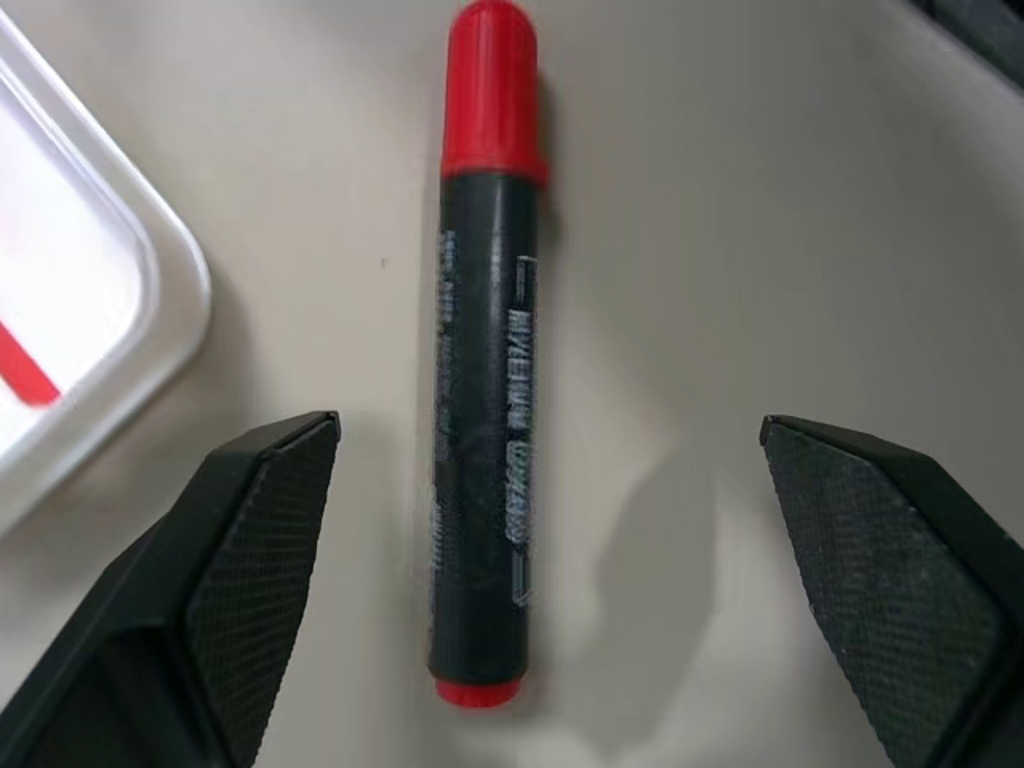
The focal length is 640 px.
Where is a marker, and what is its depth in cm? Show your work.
Location: (484, 368)
Opposite edges: (435, 352), (534, 356)
Size in the image = sqrt((534 - 435)^2 + (356 - 352)^2) = 99 px
Physical size ≈ 1.7 cm
Distance = focal length * physical size / size in the image = 640 * 1.7 / 99 = 11.0 cm
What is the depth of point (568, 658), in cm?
11.7
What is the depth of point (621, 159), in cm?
12.1
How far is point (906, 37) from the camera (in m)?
0.12
